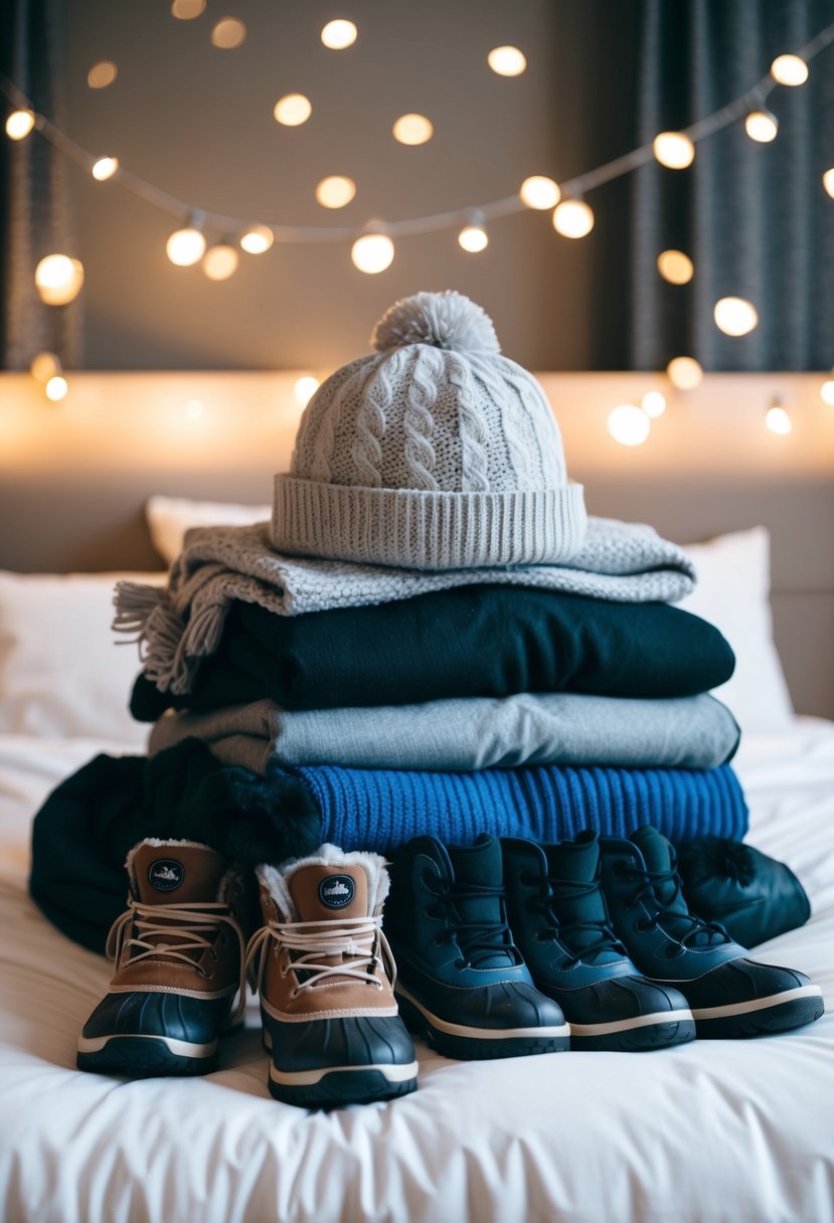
Now find how far the surface at (630, 928) is from the black fleece garment @ (454, 655). (in m) Roughly is fine.
Answer:
Approx. 0.23 m.
Which is the more distant of the surface at (26, 217) and the knit beanie hat @ (431, 453)?
Answer:
The surface at (26, 217).
Depth-wise, which is further back, the black fleece garment @ (454, 655) or the white pillow @ (742, 625)?
Answer:
The white pillow.
is the tan duck boot @ (329, 983) more distant from the lens than the surface at (54, 630)
Answer:
No.
